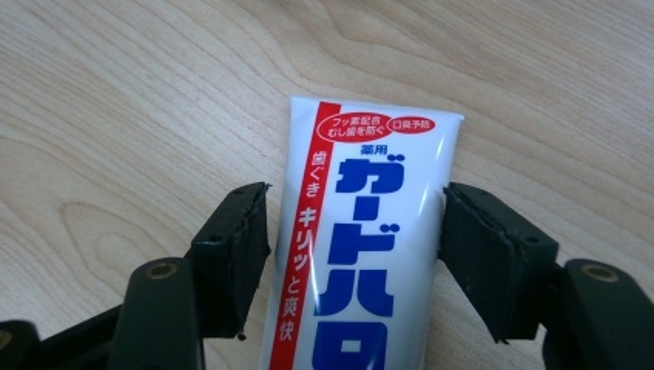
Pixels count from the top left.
- camera distance: the white toothpaste tube at (370, 232) less than the point at (278, 63)? Reply YES or NO.
= YES
- Depth reading at the point at (278, 127)? (Unit: metres) No need to be exact. Leave out the unit.
= 0.13
- What's the depth to the point at (19, 20)? (Unit: metres) No need to be exact. Leave out the unit.
= 0.15
